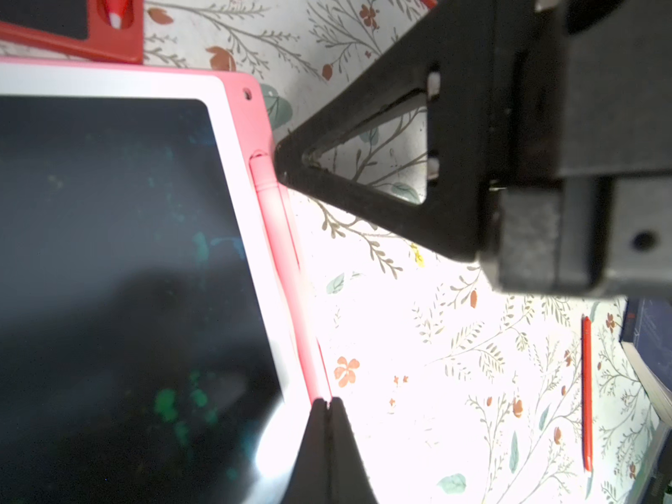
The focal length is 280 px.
straight-line distance the spot at pixel 241,483 to the pink stylus at pixel 282,253: 78mm
the spot at pixel 76,382/the pink stylus at pixel 282,253 farther from lens: The pink stylus at pixel 282,253
sensor-to-spot at pixel 8,204 distance: 75mm
